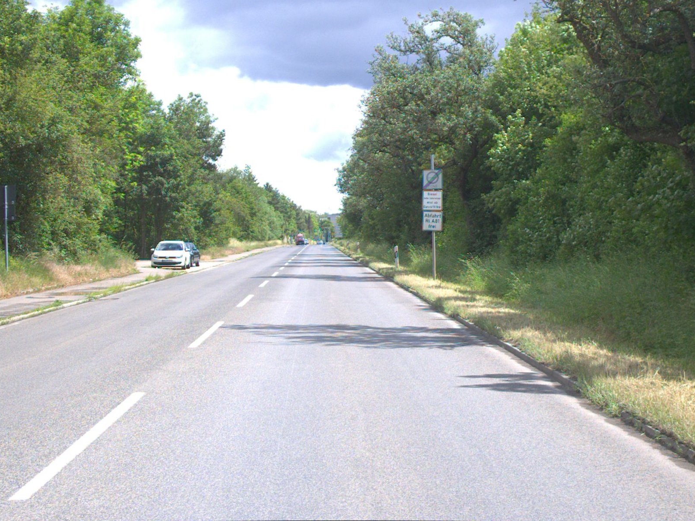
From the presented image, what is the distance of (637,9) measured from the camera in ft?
71.7

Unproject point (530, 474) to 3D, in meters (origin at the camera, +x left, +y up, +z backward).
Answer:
(-1.17, -1.36, -9.57)

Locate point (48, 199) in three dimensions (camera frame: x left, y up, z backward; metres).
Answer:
(10.93, 2.20, -54.39)

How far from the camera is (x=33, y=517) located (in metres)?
7.97

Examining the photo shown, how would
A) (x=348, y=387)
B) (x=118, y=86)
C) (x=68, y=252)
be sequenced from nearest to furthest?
1. (x=348, y=387)
2. (x=68, y=252)
3. (x=118, y=86)

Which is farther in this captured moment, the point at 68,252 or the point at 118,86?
the point at 118,86

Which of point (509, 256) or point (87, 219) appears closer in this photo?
point (509, 256)

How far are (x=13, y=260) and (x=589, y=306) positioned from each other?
75.6ft

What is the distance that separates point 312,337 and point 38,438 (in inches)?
427

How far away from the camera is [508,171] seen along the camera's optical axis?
178 feet

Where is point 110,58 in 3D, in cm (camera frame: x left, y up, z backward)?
(974, 825, -6098)

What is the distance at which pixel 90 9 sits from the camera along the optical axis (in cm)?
6127

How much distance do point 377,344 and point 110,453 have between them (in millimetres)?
10313

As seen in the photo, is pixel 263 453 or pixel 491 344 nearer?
pixel 263 453

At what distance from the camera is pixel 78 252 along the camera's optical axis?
55.9 m

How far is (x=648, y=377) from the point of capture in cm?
1430

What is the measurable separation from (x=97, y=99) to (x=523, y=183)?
1967cm

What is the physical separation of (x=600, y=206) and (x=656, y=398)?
28.2 metres

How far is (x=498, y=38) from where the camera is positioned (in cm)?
5484

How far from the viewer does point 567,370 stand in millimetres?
16218

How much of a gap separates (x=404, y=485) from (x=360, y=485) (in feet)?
0.89

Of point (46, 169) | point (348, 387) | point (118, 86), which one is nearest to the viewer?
point (348, 387)

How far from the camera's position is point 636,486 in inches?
360
